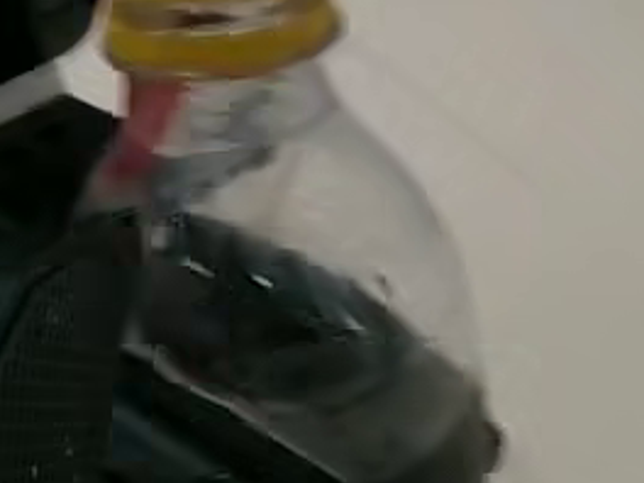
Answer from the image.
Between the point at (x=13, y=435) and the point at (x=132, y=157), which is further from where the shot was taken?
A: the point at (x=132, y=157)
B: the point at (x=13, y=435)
A
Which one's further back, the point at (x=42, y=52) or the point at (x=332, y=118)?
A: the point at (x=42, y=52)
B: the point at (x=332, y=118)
A
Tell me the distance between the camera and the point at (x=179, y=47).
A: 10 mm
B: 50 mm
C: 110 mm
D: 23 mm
C
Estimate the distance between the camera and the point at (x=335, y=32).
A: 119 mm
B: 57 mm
A
